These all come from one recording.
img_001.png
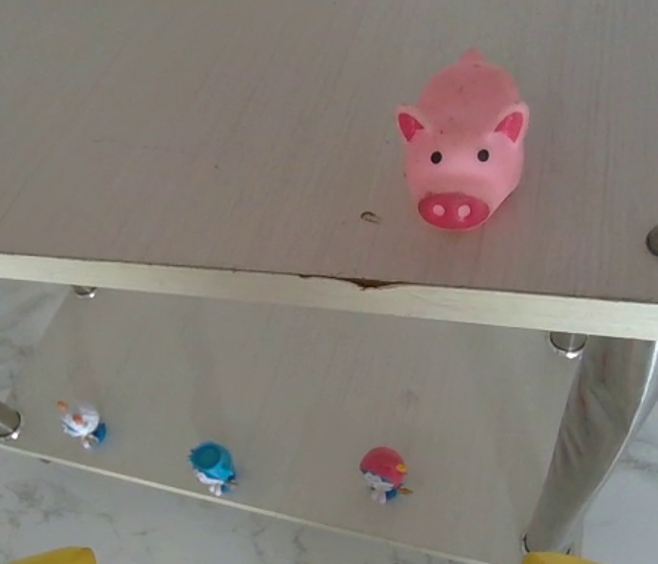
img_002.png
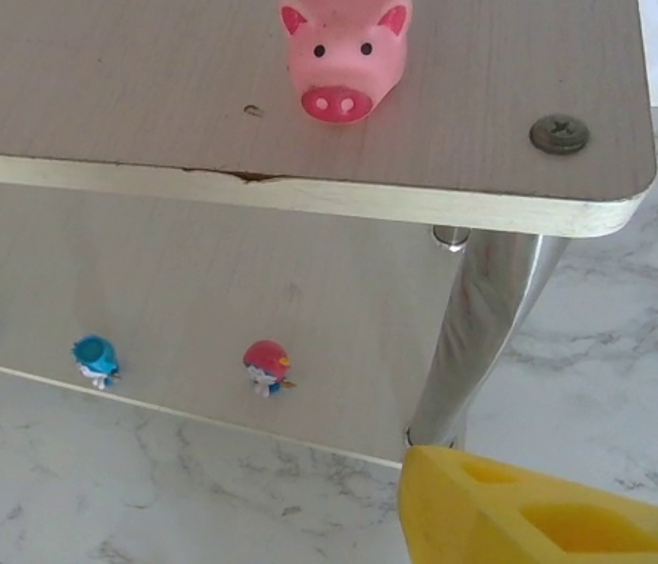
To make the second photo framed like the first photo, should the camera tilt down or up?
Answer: up
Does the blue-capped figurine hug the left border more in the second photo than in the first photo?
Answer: yes
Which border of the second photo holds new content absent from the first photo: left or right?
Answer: right
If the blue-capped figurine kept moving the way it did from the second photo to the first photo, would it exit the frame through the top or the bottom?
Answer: the bottom
